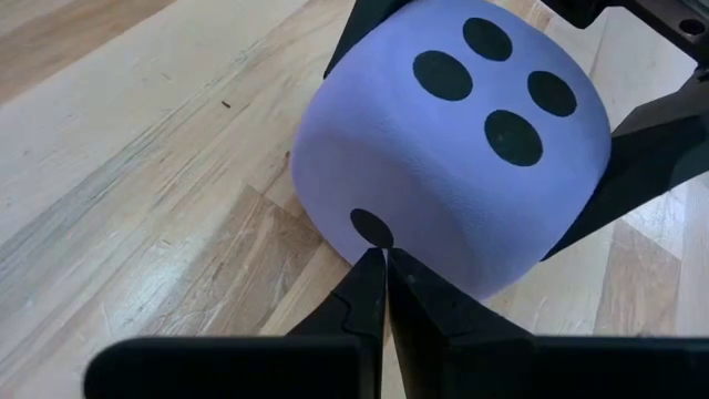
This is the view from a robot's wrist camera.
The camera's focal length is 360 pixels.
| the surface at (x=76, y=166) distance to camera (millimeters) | 136 |
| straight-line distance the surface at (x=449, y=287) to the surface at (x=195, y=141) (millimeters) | 126 |
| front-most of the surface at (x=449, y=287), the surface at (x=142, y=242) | surface at (x=449, y=287) |
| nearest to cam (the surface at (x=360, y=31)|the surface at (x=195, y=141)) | surface at (x=360, y=31) |
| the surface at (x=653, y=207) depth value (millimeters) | 220 |
